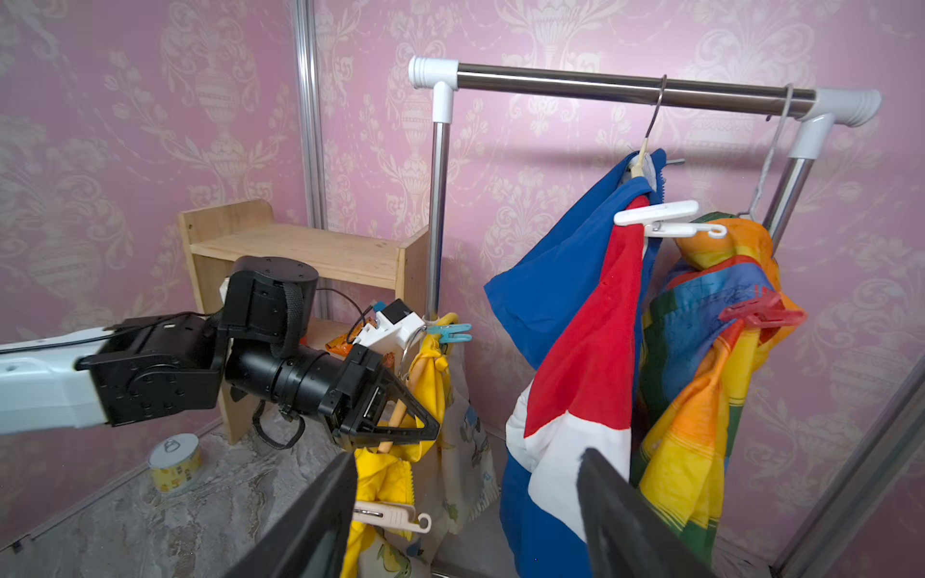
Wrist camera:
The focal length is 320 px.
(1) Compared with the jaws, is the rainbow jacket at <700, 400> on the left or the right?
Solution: Right.
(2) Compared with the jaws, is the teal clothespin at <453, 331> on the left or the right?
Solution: Left.
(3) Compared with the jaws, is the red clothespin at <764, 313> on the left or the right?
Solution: Right.
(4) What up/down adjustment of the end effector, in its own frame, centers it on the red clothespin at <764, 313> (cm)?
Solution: Down 4.3 centimeters.
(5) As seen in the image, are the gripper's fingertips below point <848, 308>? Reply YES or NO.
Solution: YES.
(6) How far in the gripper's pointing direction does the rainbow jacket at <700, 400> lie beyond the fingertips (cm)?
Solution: 11.4 centimeters.
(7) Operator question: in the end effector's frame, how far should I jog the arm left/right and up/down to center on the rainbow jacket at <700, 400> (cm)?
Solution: Right 17.0 centimeters, down 8.8 centimeters.
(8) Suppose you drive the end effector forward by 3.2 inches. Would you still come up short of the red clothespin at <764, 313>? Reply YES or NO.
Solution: YES.
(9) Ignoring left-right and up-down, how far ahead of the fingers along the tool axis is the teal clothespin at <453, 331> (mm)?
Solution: 275 millimeters.
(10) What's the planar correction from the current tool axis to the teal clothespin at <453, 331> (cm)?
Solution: Left 1.5 centimeters, down 14.3 centimeters.
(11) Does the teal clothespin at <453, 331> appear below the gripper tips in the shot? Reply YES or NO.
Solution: NO.
